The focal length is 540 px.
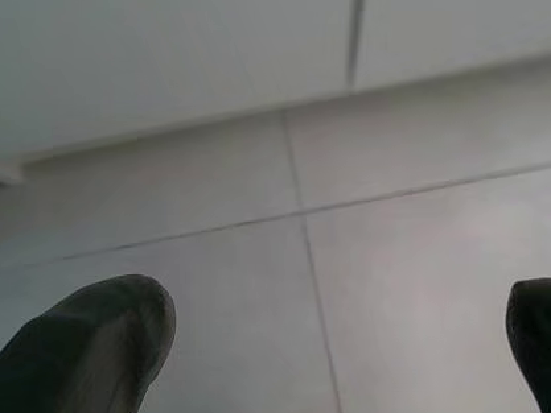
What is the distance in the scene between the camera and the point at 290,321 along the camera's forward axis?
2.060ft

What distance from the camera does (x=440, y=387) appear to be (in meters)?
0.600

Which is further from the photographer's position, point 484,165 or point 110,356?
point 484,165

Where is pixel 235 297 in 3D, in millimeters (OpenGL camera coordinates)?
(-47, -109, -637)

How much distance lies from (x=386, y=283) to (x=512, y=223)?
17.2cm

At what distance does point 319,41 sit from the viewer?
1.568 feet

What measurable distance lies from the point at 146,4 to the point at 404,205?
1.259ft

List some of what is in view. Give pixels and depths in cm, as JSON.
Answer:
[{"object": "tiled floor", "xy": [478, 243], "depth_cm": 63.2}]

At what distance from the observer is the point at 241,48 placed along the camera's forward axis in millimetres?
471

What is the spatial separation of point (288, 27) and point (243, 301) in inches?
12.80

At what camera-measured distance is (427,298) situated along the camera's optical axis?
620 millimetres

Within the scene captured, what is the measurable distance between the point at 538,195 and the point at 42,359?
68.1 centimetres

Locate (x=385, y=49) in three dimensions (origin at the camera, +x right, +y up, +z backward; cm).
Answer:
(10.6, 15.1, -52.0)

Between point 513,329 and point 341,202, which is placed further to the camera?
point 341,202

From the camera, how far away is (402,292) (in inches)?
24.56

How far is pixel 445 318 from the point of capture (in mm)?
615

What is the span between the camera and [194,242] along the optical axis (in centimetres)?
65.4
